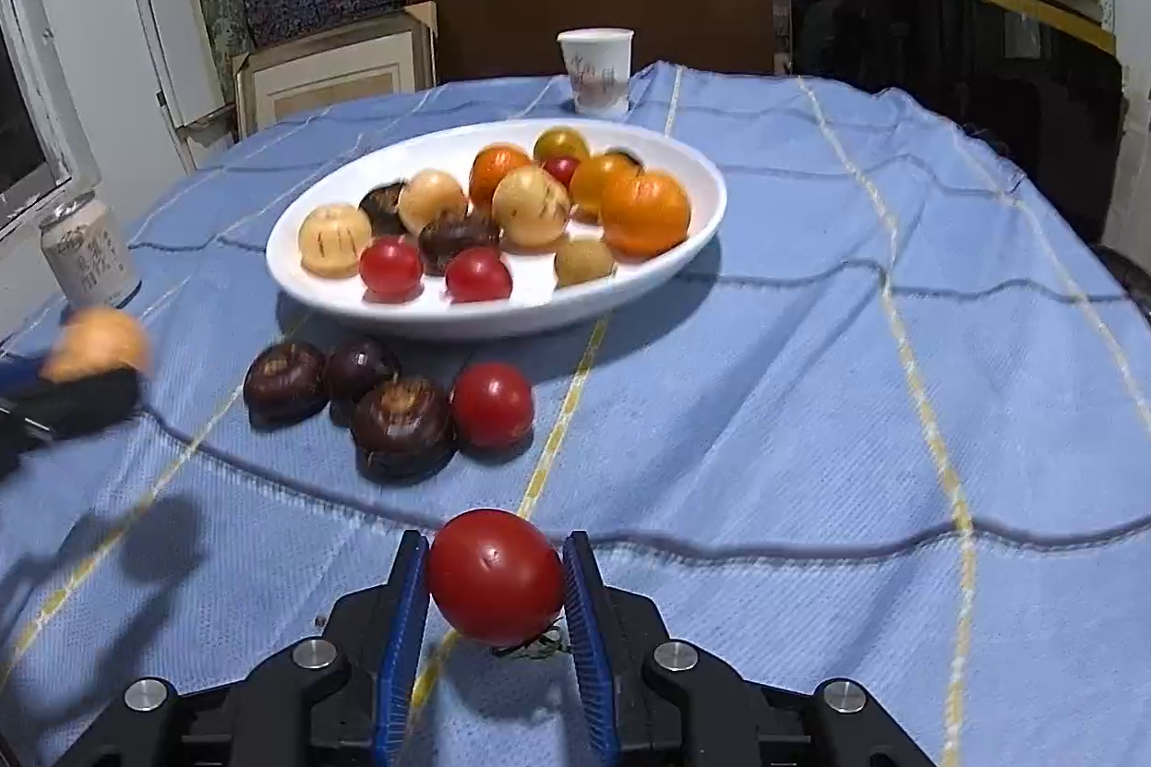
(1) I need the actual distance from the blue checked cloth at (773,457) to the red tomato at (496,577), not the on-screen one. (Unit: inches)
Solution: The estimated distance from the red tomato at (496,577) to the blue checked cloth at (773,457) is 4.9 inches.
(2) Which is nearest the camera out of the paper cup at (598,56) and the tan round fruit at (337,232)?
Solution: The nearer to the camera, of the paper cup at (598,56) and the tan round fruit at (337,232), is the tan round fruit.
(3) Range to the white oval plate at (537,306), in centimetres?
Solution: The white oval plate at (537,306) lies at roughly 20.9 centimetres from the camera.
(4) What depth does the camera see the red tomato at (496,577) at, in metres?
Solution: Seen from the camera, the red tomato at (496,577) lies at a depth of 0.109 metres.
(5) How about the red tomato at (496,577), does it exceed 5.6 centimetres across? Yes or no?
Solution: no
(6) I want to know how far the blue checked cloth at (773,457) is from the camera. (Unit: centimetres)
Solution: The blue checked cloth at (773,457) sits 18.4 centimetres from the camera.
